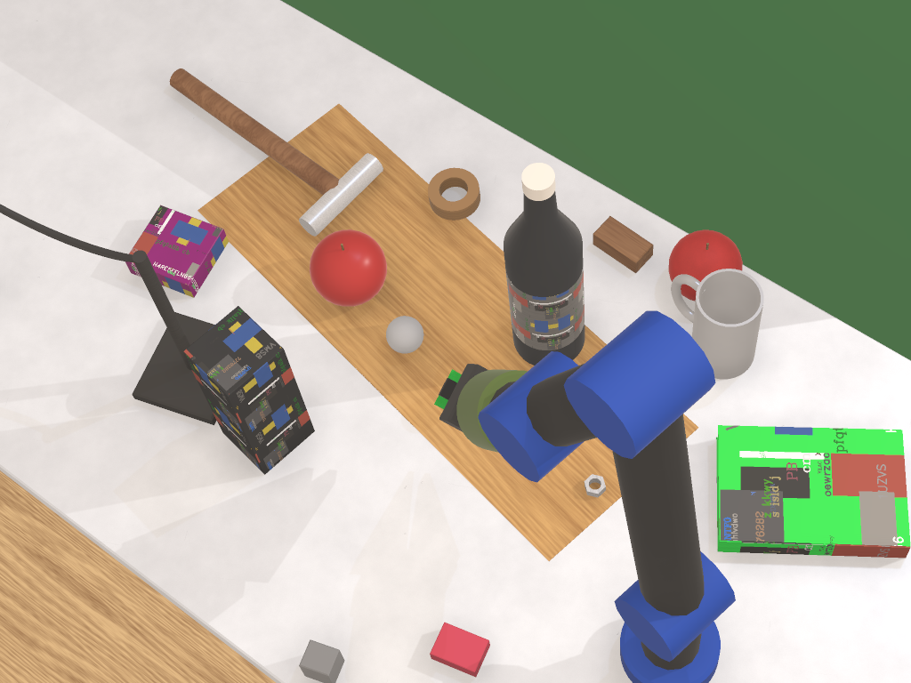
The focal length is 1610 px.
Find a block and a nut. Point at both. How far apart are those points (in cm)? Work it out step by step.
Block: pixel (321, 662), depth ≈ 151.3 cm
Nut: pixel (594, 479), depth ≈ 161.1 cm
Offset across the image ≈ 31.3 cm
Depth offset = 161.1 − 151.3 = 9.8 cm
Straight-line distance = √(offset across the image² + depth offset²) = √(31.3² + 9.8²) = 32.8 cm
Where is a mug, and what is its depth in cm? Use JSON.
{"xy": [724, 306], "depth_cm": 165.2}
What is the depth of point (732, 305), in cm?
164.7
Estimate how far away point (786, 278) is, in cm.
227.2
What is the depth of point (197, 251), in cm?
175.4
